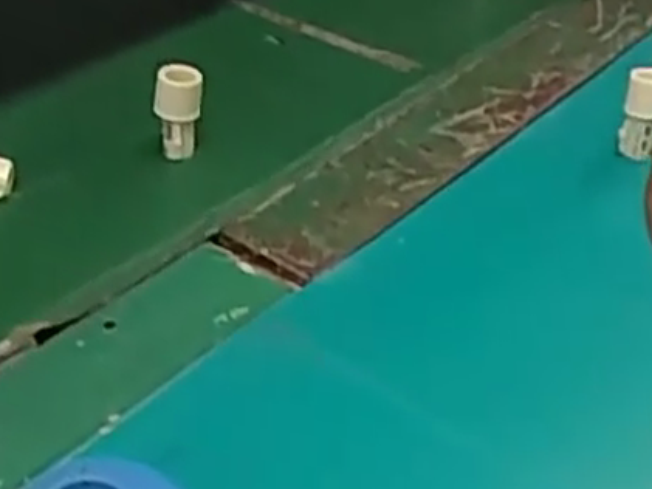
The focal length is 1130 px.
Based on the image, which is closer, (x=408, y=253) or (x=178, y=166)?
(x=408, y=253)

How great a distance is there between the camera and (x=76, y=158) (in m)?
0.51

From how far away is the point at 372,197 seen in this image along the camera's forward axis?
1.569ft

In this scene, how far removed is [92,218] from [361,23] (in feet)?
1.05

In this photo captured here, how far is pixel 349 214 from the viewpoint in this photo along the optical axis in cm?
46.8

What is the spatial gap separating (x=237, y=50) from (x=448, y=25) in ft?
0.66

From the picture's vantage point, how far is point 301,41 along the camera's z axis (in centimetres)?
61.2

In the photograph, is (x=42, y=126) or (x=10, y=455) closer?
(x=10, y=455)

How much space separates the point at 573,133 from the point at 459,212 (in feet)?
0.30

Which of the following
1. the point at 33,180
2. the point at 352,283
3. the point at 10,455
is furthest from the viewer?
the point at 33,180

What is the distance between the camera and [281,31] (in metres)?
0.62

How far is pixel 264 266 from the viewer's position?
442 millimetres

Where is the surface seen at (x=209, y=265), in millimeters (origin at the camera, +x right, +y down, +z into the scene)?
(-45, 8, 439)

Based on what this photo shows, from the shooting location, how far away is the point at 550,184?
19.87 inches

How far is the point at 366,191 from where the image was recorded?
0.48 metres

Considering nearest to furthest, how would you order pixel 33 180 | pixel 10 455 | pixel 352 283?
pixel 10 455 < pixel 352 283 < pixel 33 180

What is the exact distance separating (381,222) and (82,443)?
16.1 cm

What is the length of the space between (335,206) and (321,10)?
0.982 ft

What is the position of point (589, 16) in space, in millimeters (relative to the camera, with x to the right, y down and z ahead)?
(151, -131, 639)

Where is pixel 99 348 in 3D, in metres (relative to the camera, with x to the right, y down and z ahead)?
(-0.079, 0.036, 0.401)

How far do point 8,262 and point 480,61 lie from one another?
261mm

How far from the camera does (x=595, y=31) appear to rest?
2.038ft

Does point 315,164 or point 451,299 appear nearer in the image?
point 451,299
